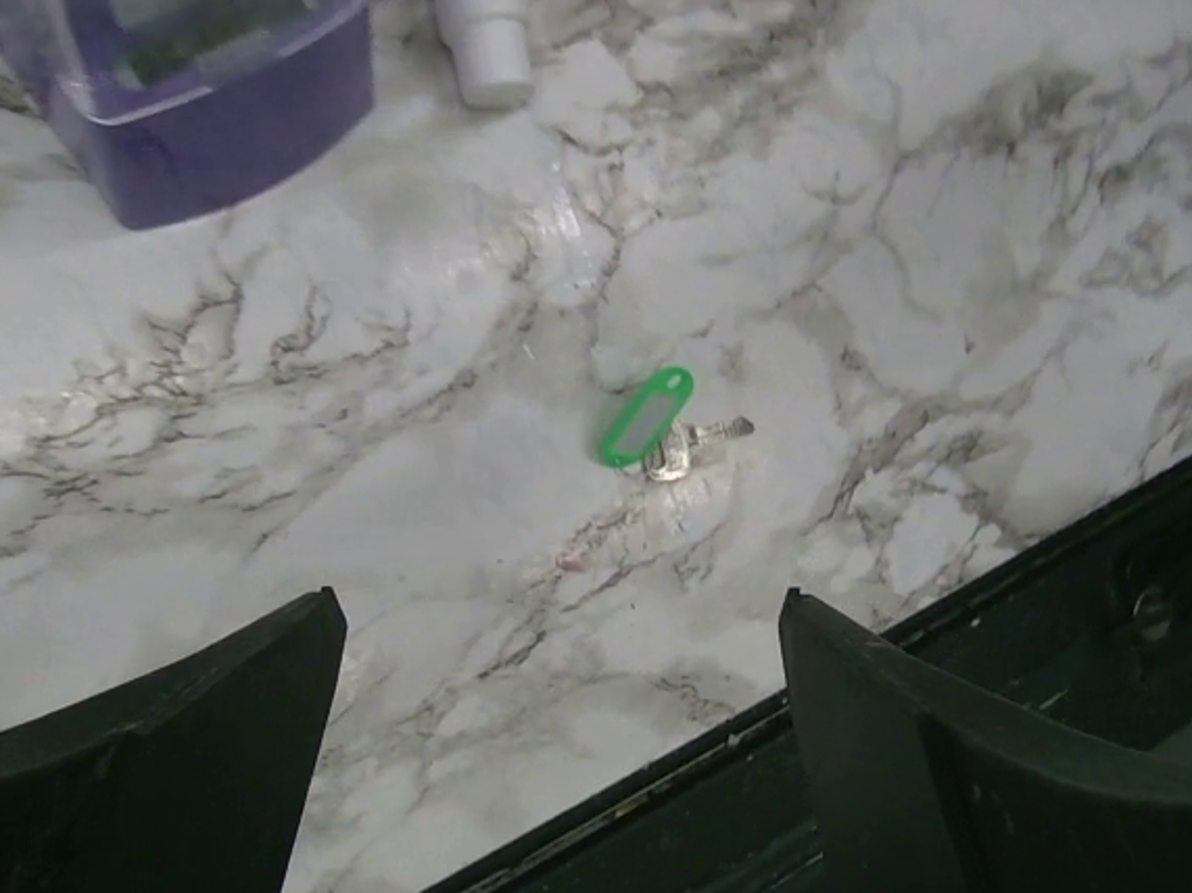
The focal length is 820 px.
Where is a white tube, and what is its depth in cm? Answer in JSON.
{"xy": [485, 32], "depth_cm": 26.4}
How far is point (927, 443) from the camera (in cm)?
38.0
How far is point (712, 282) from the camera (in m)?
0.332
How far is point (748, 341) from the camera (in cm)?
34.0
